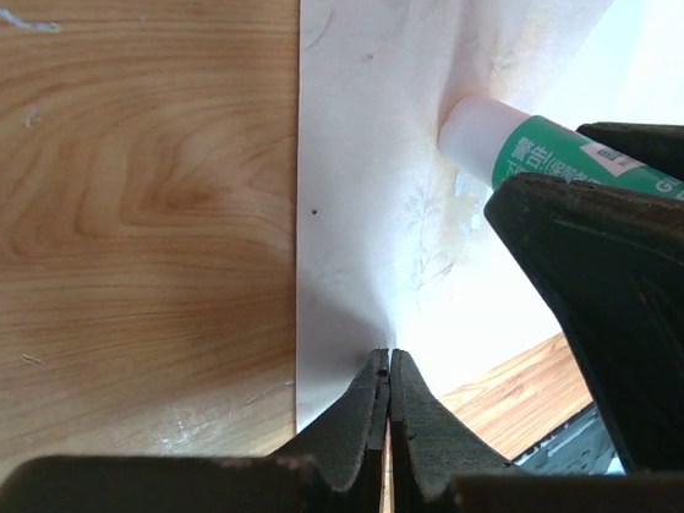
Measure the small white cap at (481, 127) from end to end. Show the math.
Physical span ≈ 1.6 cm
Opposite edges: (460, 165), (496, 100)
Apparent span = sqrt((496 - 460)^2 + (165 - 100)^2) = 74 px
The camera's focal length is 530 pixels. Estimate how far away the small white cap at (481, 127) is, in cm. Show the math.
Depth = focal length * physical span / apparent span = 530 * 1.6 / 74 = 11.5 cm
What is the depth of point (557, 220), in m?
0.10
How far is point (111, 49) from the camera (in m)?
0.07
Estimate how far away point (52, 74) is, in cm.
7.2
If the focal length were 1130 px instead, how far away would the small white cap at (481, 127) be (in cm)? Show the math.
Depth = focal length * physical span / apparent span = 1130 * 1.6 / 74 = 24.4 cm
